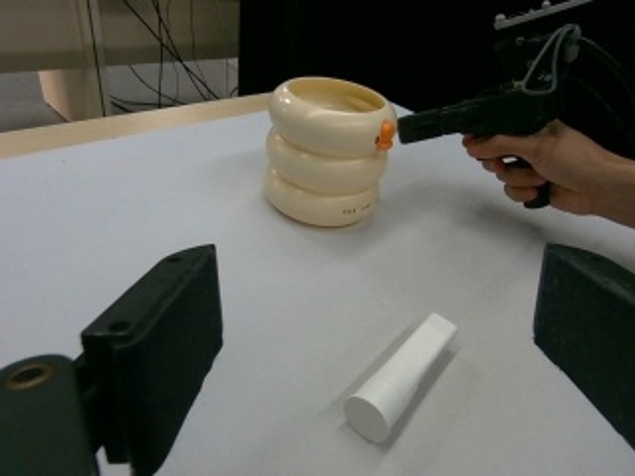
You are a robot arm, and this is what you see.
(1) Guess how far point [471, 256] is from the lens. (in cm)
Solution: 36.2cm.
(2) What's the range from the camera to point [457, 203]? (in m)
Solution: 0.437m.
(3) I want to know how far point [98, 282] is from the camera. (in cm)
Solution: 28.0cm.
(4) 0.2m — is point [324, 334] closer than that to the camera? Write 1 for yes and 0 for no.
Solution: 0
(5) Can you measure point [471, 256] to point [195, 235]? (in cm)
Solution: 22.7cm.
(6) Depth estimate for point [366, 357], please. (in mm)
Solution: 260mm.
